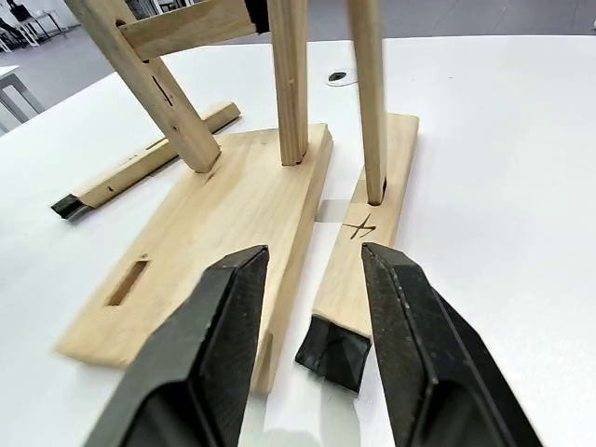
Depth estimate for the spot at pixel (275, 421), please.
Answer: about 146 mm
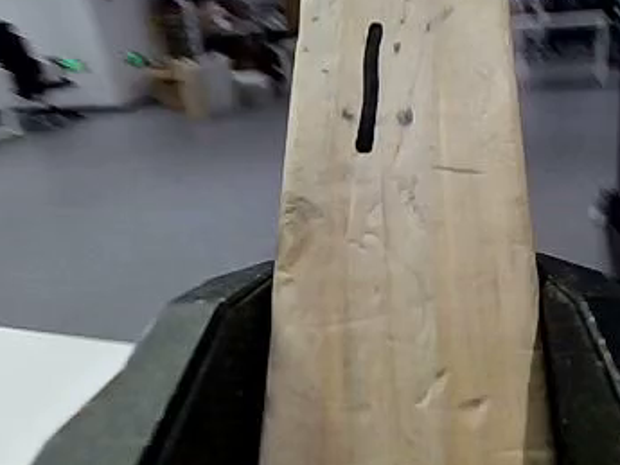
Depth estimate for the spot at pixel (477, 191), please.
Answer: about 81 mm
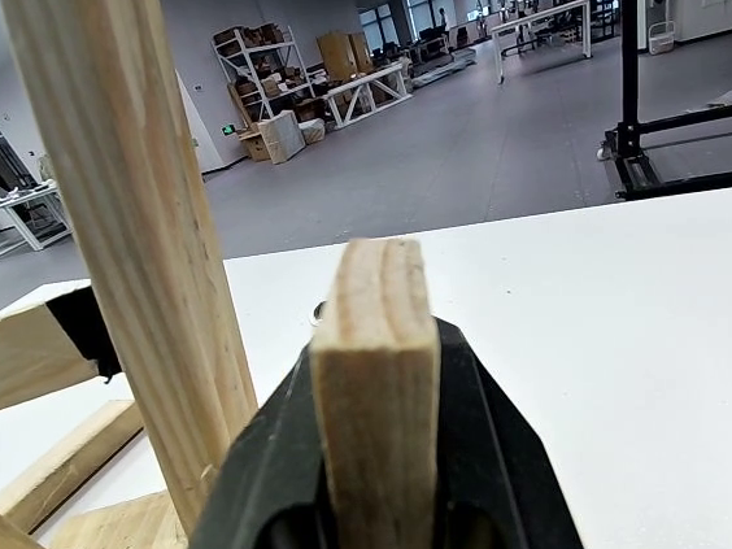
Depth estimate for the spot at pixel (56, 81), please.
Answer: about 79 mm
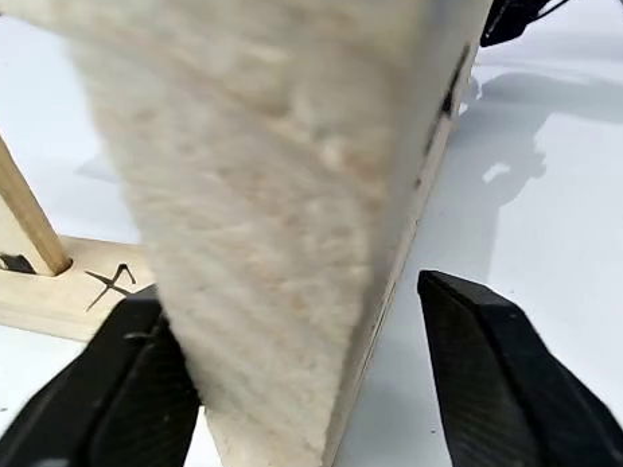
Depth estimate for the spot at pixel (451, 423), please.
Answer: about 77 mm
